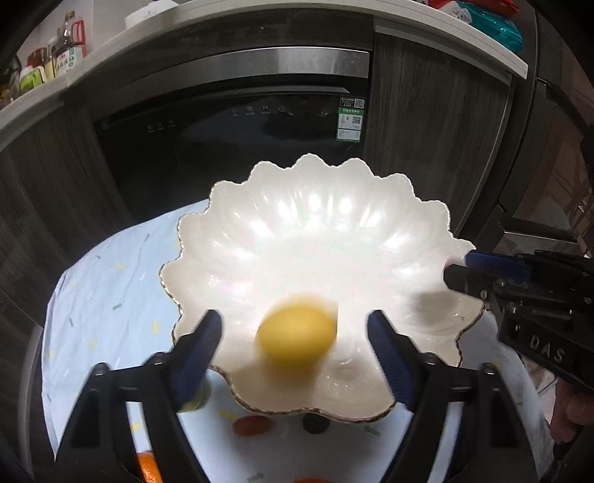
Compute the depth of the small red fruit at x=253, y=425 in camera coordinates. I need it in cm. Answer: About 13.6 cm from the camera.
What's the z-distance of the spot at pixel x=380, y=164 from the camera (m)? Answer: Roughly 0.409 m.
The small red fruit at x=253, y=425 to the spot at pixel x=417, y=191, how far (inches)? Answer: Just about 20.2 in.
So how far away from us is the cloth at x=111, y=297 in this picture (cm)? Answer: It's about 21.6 cm away.
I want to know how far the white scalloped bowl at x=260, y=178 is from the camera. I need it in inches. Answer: Somewhere near 10.5 in.
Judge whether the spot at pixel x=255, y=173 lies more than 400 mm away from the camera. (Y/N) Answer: N.
